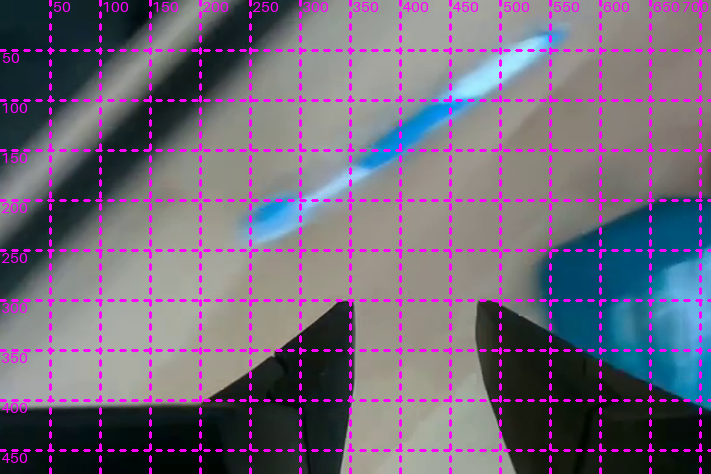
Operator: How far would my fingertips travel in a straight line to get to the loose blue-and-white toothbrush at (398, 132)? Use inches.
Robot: approx. 5 inches
